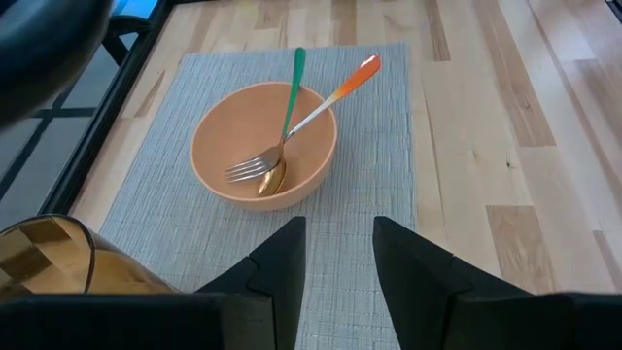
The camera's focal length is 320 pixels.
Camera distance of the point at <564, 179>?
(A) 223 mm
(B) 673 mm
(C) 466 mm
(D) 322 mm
(D)
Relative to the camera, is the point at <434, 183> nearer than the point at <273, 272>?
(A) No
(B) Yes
(A)
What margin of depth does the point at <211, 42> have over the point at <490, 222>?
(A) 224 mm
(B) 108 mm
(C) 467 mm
(A)
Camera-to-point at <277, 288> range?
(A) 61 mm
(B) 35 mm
(A)
